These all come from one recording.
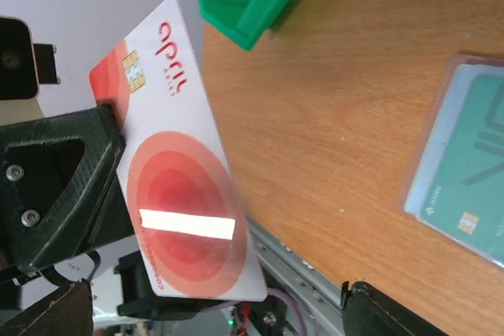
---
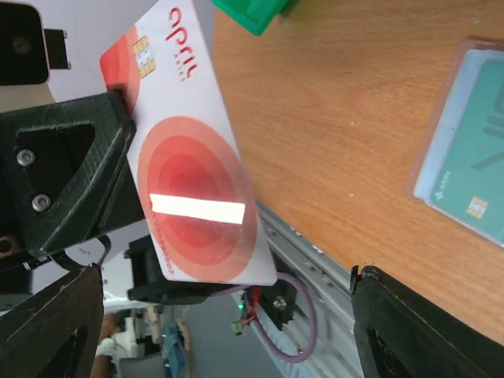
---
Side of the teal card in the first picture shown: right.
